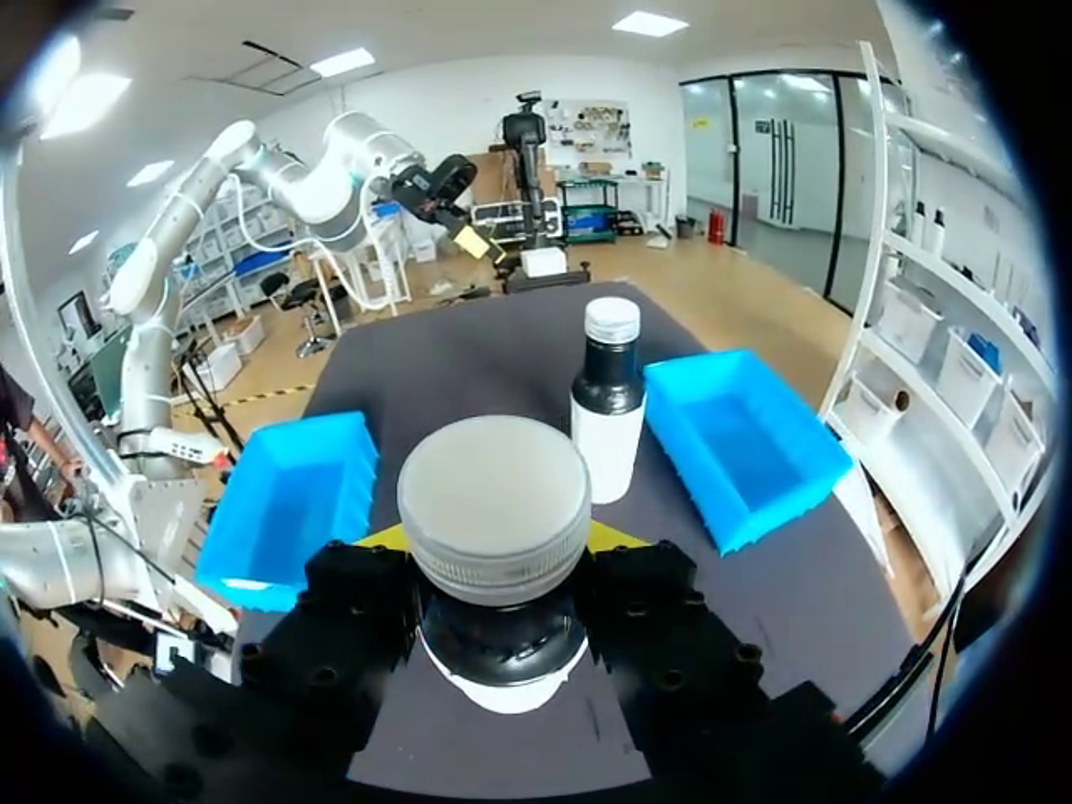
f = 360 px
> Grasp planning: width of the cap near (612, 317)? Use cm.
3.8cm
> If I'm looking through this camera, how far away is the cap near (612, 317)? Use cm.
23.6cm
